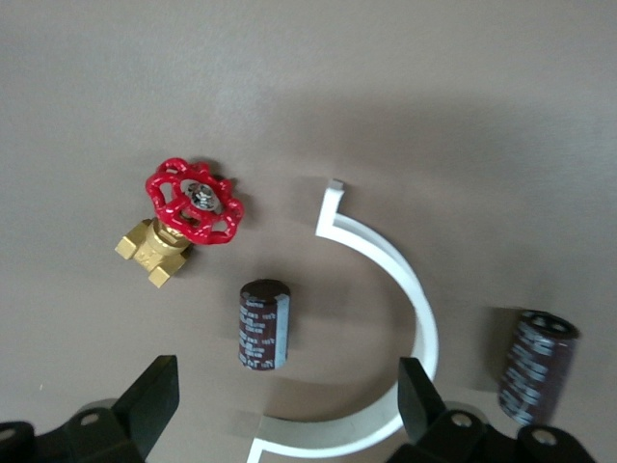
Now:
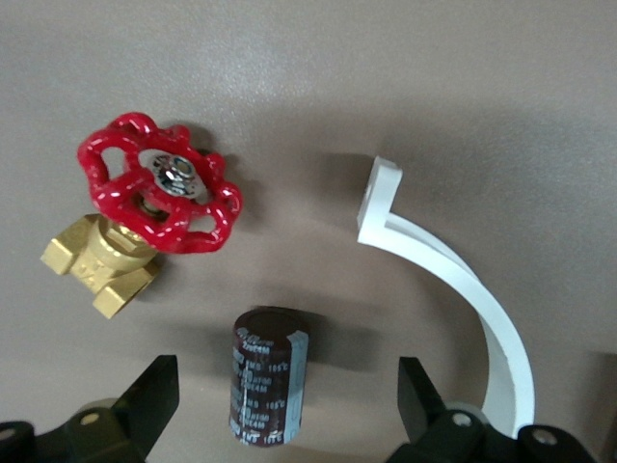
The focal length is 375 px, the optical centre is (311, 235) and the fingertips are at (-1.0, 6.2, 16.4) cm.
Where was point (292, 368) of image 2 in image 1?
[278, 318]
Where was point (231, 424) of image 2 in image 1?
[240, 356]
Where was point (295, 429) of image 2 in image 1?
[282, 360]
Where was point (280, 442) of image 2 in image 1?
[272, 367]
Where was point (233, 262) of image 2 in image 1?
[239, 249]
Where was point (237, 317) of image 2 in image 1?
[242, 286]
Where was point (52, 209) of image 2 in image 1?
[117, 216]
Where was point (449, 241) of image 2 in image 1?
[382, 232]
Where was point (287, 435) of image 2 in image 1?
[277, 363]
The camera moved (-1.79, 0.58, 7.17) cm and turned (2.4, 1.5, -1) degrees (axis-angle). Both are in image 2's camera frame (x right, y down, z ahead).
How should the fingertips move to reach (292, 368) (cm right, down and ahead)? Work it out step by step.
Same point in image 1: (278, 318)
Lens distortion: small
Without the rotation = (278, 318) rotated by (-2.4, -1.5, 1) degrees = (266, 334)
Disparity in y = 334 - 368 = -34 px
Pixels from centre = 334 - 235 = 99 px
Depth = (focal length * move down - pixels from centre * move ahead) / disparity = (375 * 0.58 - 99 * 7.17) / (-34) = (217.5 - 709.83) / (-34) = -492.33 / (-34) = 14.5 cm
Right of the camera = (x - centre x) * depth / focal length = (292 - 311) * 14.5 / 375 = -0.7 cm
Down from the camera = (y - centre y) * depth / focal length = (368 - 235) * 14.5 / 375 = 5.1 cm
From the fingertips = (right, down, depth) - fingertips = (-0.7, 5.1, 14.5) - (-1.0, 6.2, 16.4) = (0.3, -1.1, -1.9) cm
Between the fingers? maybe
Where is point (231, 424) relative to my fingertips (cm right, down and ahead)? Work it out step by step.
Same point in image 1: (240, 356)
Lens distortion: small
Without the rotation = (240, 356) rotated by (-2.4, -1.5, 1) degrees = (226, 373)
Disparity in y = 373 - 424 = -51 px
Pixels from centre = 373 - 235 = 138 px
Depth = (focal length * move down - pixels from centre * move ahead) / disparity = (375 * 0.58 - 138 * 7.17) / (-51) = (217.5 - 989.46) / (-51) = -771.96 / (-51) = 15.1 cm
Right of the camera = (x - centre x) * depth / focal length = (231 - 311) * 15.1 / 375 = -3.2 cm
Down from the camera = (y - centre y) * depth / focal length = (424 - 235) * 15.1 / 375 = 7.6 cm
From the fingertips = (right, down, depth) - fingertips = (-3.2, 7.6, 15.1) - (-1.0, 6.2, 16.4) = (-2.2, 1.4, -1.3) cm
Between the fingers? maybe
